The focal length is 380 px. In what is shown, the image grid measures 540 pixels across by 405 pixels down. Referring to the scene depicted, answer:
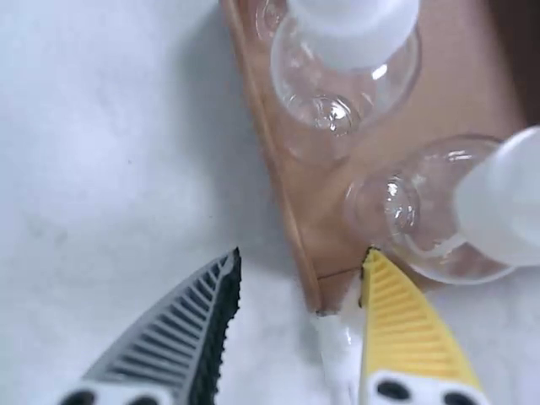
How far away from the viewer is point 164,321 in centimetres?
9.6

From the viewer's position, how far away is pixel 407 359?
8.5 centimetres

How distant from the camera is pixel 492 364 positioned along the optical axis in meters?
0.183

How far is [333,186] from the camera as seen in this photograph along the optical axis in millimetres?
189

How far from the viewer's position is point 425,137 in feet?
0.622

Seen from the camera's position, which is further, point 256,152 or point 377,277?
point 256,152

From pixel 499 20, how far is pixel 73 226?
9.39 inches

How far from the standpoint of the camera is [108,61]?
0.198 metres

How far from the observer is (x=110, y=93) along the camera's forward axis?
0.647 ft

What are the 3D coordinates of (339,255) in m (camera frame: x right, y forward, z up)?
(0.034, 0.187, -0.025)

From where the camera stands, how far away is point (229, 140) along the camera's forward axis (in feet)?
0.635

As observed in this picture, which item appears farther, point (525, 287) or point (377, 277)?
point (525, 287)

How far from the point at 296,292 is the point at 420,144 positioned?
0.096m

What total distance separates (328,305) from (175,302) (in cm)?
10.1

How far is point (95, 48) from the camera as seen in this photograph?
19.9cm

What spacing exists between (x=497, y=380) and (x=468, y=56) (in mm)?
159

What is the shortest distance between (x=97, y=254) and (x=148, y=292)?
0.032m

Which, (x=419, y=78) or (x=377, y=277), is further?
(x=419, y=78)

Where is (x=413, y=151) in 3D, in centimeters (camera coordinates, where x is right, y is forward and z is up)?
(7.1, 19.0, 2.6)

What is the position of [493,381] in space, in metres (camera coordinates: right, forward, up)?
(0.107, 0.183, -0.086)

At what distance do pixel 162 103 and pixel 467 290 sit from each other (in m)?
0.178
